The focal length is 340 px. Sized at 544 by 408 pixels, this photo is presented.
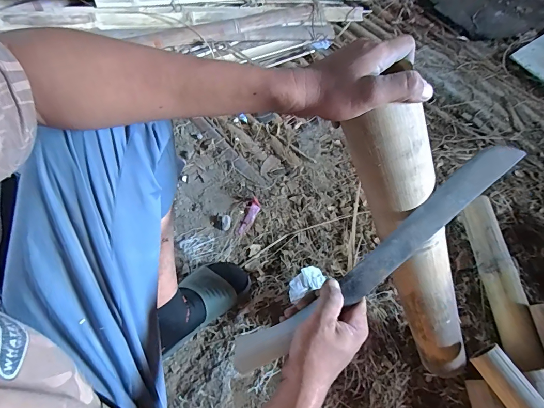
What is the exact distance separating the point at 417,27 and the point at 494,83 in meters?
0.37

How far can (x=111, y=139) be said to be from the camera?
38.2cm

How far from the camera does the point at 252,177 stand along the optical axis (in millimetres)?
968

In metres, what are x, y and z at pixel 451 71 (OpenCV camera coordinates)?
(0.656, -0.487, 1.245)

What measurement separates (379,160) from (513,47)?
1349mm

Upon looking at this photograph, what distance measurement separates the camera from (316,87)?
1.044 ft

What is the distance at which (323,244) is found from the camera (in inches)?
33.37

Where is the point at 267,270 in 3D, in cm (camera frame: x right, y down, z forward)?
(-1.0, 16.0, 81.9)

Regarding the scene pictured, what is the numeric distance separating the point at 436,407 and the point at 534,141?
914 mm

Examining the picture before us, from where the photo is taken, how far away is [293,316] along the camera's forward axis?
39.7 cm

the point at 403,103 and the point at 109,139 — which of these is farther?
the point at 109,139

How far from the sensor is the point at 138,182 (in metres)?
0.41

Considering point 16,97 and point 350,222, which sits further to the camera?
point 350,222

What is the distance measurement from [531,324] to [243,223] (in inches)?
26.06

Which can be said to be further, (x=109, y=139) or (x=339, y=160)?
(x=339, y=160)

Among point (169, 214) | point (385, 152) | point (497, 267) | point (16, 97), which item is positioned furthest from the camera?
point (497, 267)

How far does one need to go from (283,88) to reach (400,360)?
63.1cm

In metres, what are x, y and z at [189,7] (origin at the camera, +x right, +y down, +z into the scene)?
(-0.260, -0.623, 1.078)

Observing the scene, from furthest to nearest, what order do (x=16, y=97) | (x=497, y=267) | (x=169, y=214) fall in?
(x=497, y=267), (x=169, y=214), (x=16, y=97)

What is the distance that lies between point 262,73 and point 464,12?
58.32 inches

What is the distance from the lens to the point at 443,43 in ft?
4.36

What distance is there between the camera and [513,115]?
1156mm

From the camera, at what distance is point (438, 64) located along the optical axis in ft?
4.12
